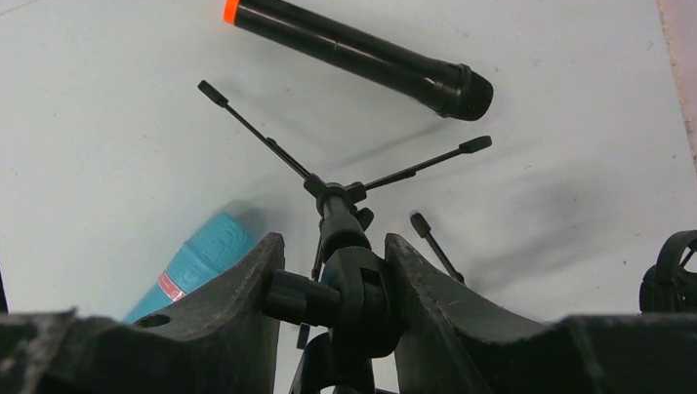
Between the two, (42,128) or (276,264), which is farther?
(42,128)

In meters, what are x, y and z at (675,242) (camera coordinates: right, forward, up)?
(0.195, 0.254, -0.027)

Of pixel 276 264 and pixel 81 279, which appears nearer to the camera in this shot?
pixel 276 264

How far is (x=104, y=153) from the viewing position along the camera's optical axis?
31.8 centimetres

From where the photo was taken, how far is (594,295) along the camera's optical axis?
0.45m

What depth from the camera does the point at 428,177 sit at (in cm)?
39.9

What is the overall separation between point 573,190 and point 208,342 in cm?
47.1

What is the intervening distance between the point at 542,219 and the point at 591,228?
64 millimetres

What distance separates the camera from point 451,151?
40.4 centimetres

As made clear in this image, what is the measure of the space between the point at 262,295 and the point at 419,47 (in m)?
0.36

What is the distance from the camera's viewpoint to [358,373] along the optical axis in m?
0.11

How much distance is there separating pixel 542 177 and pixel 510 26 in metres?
0.16

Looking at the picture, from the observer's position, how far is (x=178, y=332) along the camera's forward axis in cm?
6.4

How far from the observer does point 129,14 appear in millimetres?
329

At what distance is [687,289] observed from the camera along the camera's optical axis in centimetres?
24.7

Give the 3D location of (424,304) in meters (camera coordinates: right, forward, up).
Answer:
(0.015, 0.085, -0.022)

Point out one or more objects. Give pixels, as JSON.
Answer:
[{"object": "small black tripod stand", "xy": [335, 191]}]

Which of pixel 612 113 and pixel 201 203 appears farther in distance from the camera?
pixel 612 113
